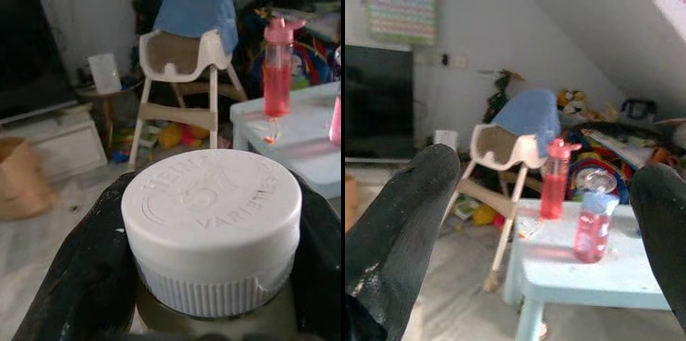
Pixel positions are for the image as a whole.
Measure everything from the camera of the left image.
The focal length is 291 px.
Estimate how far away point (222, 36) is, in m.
1.196
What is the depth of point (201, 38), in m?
1.144
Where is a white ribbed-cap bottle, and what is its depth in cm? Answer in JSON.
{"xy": [210, 213], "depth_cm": 6.0}
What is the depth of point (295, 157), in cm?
69.8
